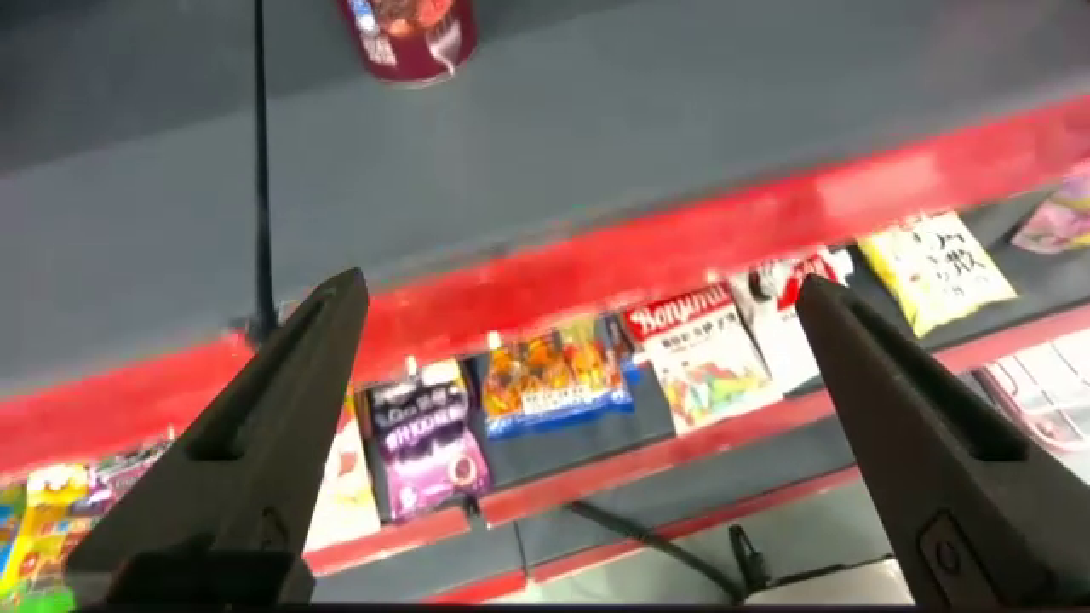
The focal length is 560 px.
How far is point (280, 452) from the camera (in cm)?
8.3
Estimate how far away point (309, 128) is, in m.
0.284
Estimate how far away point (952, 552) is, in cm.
7.9
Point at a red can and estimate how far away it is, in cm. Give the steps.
Pixel: (414, 33)
Edge pixels: (360, 42), (476, 42)
Apparent size = 476 - 360 = 116 px
Actual size ~ 5.9 cm
Distance = focal length * actual size / apparent size = 560 * 5.9 / 116 = 28.5 cm
